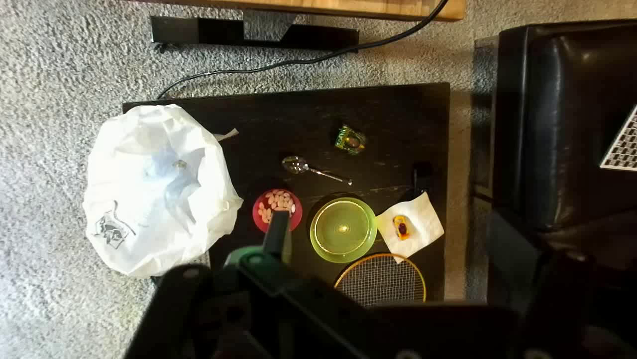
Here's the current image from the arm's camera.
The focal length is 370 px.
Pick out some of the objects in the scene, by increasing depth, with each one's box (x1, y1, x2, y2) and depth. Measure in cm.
1. white trash bag: [83, 105, 243, 278], 62.6 cm
2. metal spoon: [282, 156, 353, 185], 91.3 cm
3. green snack wrapper: [334, 125, 366, 155], 91.8 cm
4. green bowl: [310, 197, 377, 263], 98.3 cm
5. black leather couch: [487, 20, 637, 344], 101.0 cm
6. white napkin: [377, 192, 444, 257], 101.2 cm
7. yellow racket: [334, 253, 426, 307], 103.5 cm

